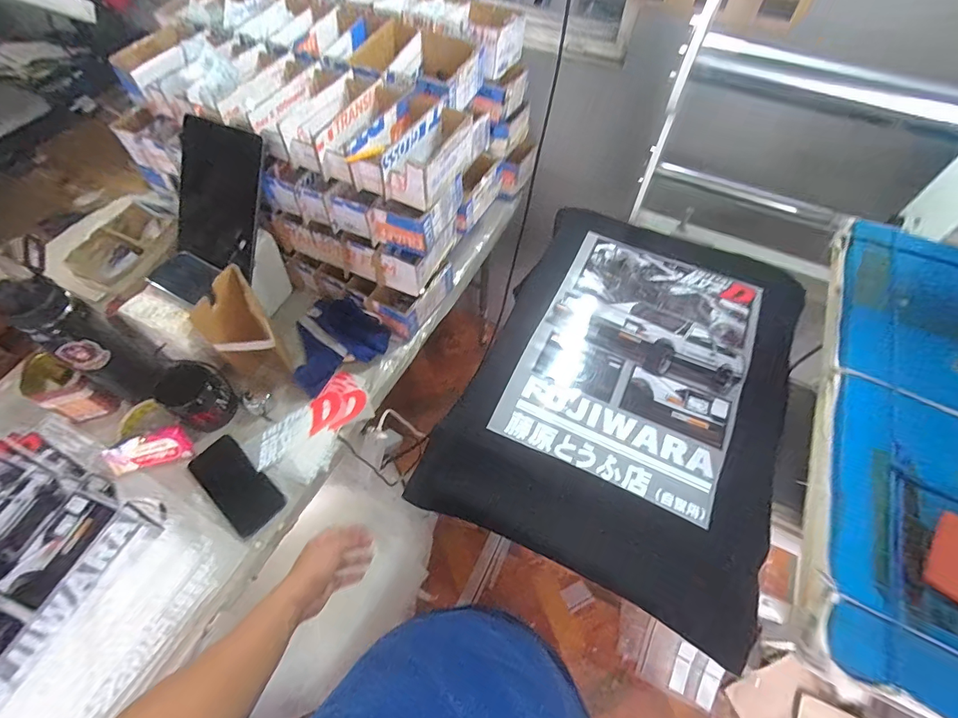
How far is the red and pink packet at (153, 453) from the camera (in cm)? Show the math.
Edge pixels: (103, 461), (191, 439)
True span parallel to the image plane ≈ 14.5 cm
Apparent span = √((191 − 103)² + (461 − 439)²) = 91 px
Focal length ≈ 430 px
Distance = focal length × true span / apparent span = 430 × 14.5 / 91 = 68.5 cm
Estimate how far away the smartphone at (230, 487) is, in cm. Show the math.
Edge pixels: (205, 448), (268, 522)
True span parallel to the image plane ≈ 15.4 cm
Apparent span = √((268 − 205)² + (522 − 448)²) = 97 px
Distance = focal length × true span / apparent span = 430 × 15.4 / 97 = 68.3 cm
